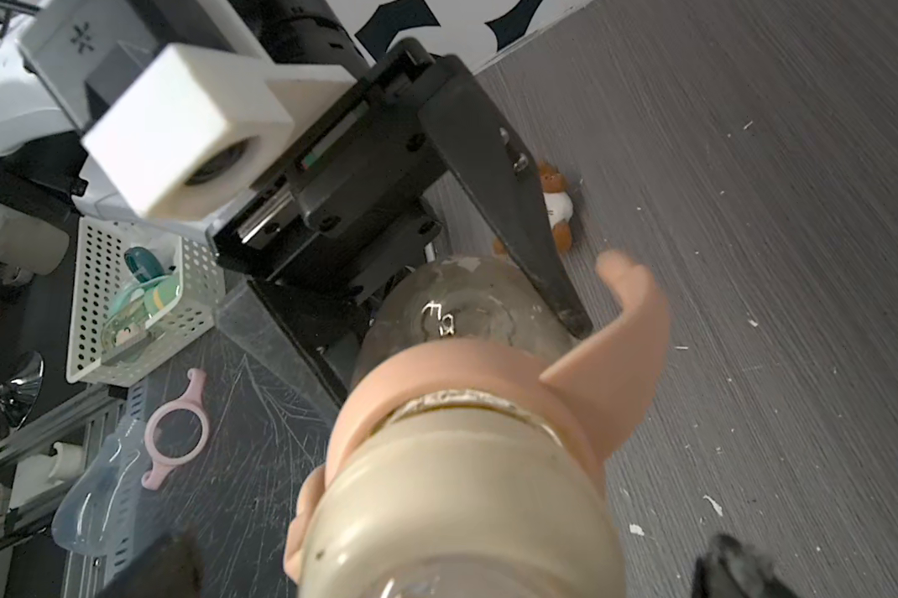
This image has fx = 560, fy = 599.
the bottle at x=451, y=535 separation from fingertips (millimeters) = 11
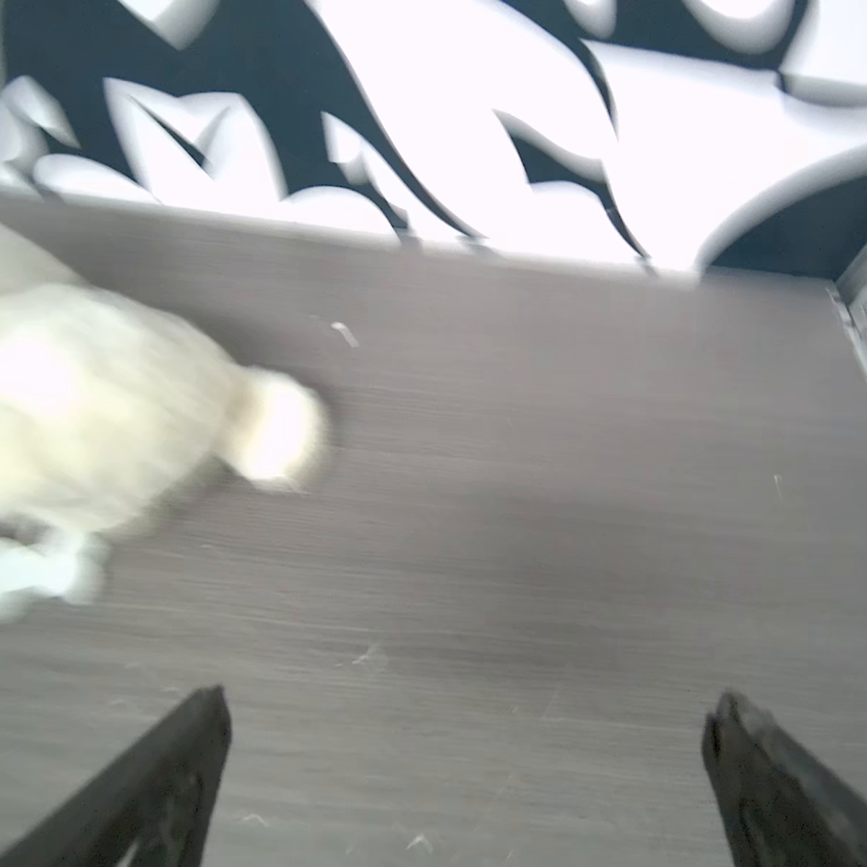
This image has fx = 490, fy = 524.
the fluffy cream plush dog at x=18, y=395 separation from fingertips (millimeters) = 208
